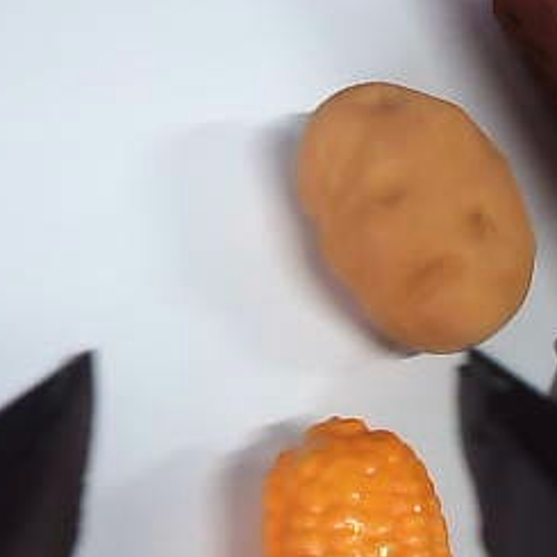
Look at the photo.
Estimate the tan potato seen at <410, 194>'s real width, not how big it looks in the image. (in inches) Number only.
2.5
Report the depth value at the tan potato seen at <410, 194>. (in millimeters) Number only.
303
